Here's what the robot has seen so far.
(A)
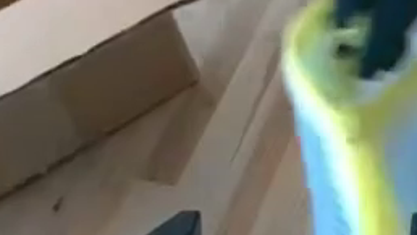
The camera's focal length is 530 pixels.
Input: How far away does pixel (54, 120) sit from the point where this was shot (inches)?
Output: Around 19.8 in
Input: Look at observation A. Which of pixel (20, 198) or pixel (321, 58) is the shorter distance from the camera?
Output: Pixel (321, 58)
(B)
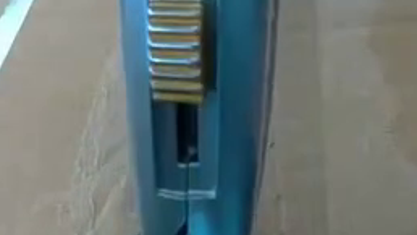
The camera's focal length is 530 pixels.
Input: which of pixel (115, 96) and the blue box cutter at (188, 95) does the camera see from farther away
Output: Pixel (115, 96)
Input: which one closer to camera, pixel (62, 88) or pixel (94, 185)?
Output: Pixel (94, 185)
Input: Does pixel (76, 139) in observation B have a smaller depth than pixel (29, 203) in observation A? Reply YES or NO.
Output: YES
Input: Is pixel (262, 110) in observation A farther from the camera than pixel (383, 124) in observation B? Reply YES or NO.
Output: YES
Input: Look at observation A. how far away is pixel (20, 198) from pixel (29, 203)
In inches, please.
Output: Around 0.6 in
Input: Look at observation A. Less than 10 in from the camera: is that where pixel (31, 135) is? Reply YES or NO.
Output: NO
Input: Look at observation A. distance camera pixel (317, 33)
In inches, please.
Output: Around 6.0 in
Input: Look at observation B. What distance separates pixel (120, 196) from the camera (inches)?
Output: Around 5.6 in
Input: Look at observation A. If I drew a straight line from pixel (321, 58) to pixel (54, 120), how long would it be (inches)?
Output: Around 15.6 in
